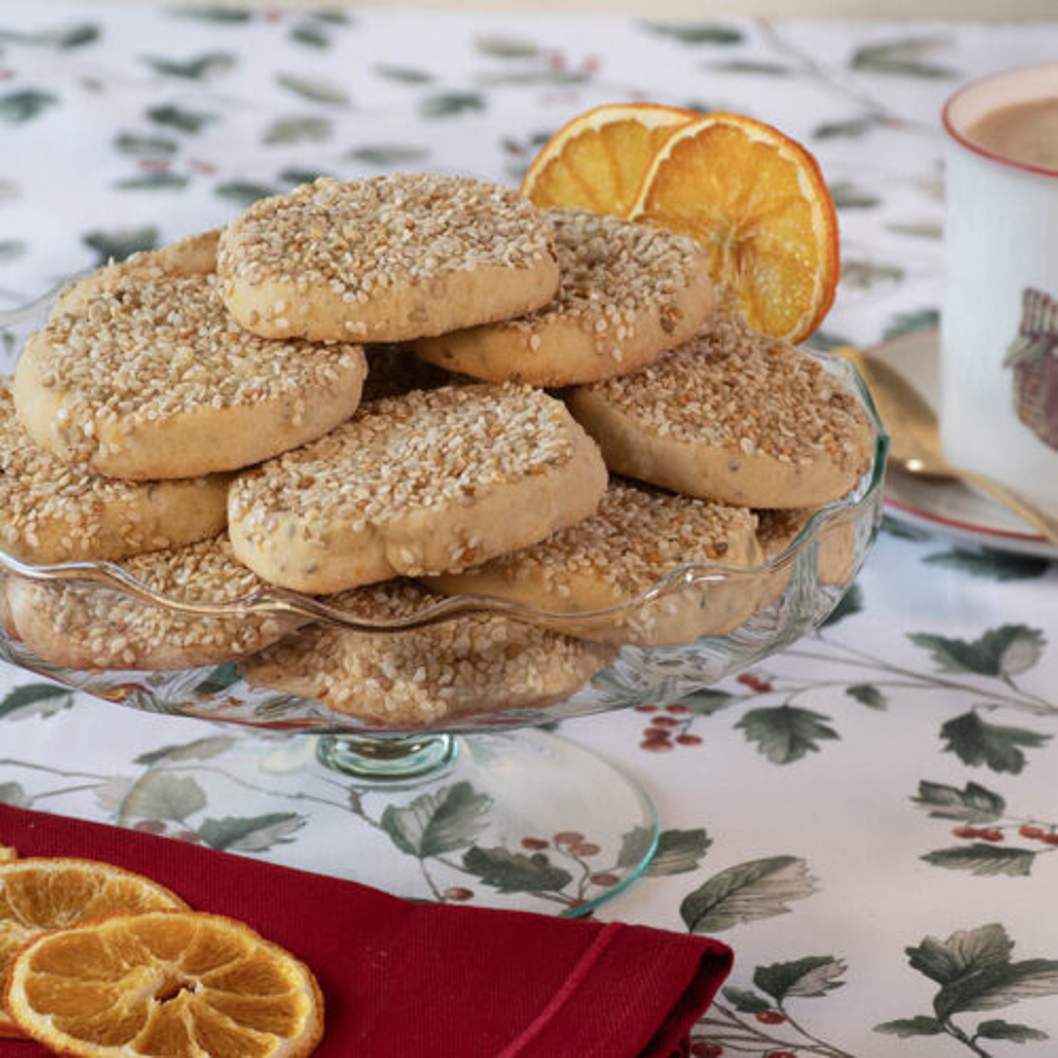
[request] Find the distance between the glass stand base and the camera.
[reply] roughly 0.516 m
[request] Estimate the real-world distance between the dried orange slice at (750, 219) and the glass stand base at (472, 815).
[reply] roughly 0.143 m
